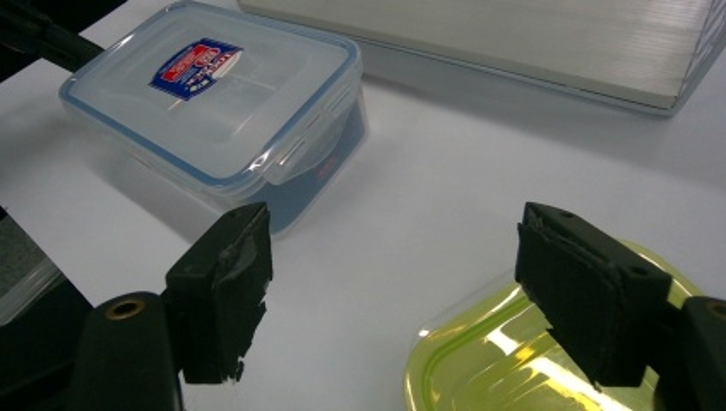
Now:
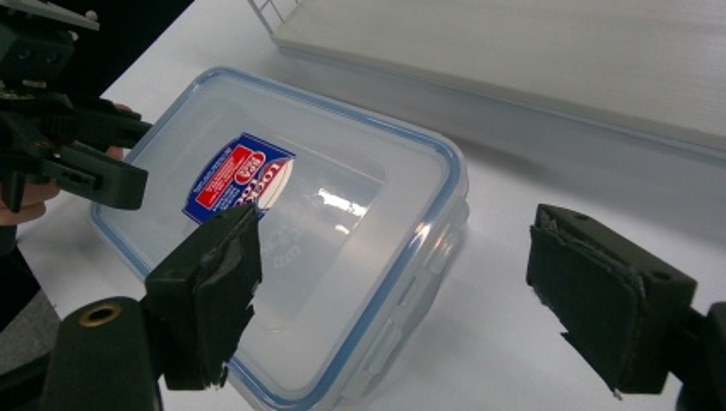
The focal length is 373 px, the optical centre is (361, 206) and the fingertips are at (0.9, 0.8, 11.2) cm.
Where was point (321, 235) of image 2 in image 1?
[256, 91]
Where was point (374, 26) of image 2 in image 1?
out of view
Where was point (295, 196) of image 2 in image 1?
[240, 70]
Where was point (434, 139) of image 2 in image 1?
[341, 40]
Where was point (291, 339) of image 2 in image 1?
[229, 150]
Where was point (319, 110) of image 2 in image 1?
[264, 24]
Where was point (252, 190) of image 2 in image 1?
[208, 69]
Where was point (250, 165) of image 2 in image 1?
[208, 55]
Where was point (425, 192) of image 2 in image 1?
[331, 67]
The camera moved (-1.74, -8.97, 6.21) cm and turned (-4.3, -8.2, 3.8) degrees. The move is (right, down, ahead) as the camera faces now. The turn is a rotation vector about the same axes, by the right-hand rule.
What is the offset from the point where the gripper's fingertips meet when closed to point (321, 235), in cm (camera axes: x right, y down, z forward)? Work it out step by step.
In image 1: (256, 91)
Lens distortion: small
Without the rotation = (256, 91) rotated by (4.3, 8.2, -3.8) degrees = (302, 69)
Disparity in y = 69 - 235 = -166 px
Pixels from centre = 69 - 206 = -137 px
Depth = (focal length · move down - pixels from centre · move ahead) / disparity = (373 · (-8.97) - (-137) · 6.21) / (-166) = (-3345.81 - (-850.77)) / (-166) = -2495.04 / (-166) = 15.0 cm
Right of the camera = (x - centre x) · depth / focal length = (321 - 361) · 15.0 / 373 = -1.6 cm
Down from the camera = (y - centre y) · depth / focal length = (235 - 206) · 15.0 / 373 = 1.2 cm
From the fingertips = (right, down, depth) - fingertips = (-1.6, 1.2, 15.0) - (0.9, 0.8, 11.2) = (-2.5, 0.4, 3.8) cm
Between the fingers? no
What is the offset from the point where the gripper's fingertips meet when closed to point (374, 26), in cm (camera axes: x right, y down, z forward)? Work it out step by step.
In image 1: out of view, so can't triangulate
Estimated depth ≈ 28.7 cm
Right of the camera = (x - centre x) · depth / focal length = (374 - 361) · 28.7 / 373 = 1.0 cm
Down from the camera = (y - centre y) · depth / focal length = (26 - 206) · 28.7 / 373 = -13.8 cm
From the fingertips = (right, down, depth) - fingertips = (1.0, -13.8, 28.7) - (0.9, 0.8, 11.2) = (0.1, -14.6, 17.5) cm
Between the fingers? no
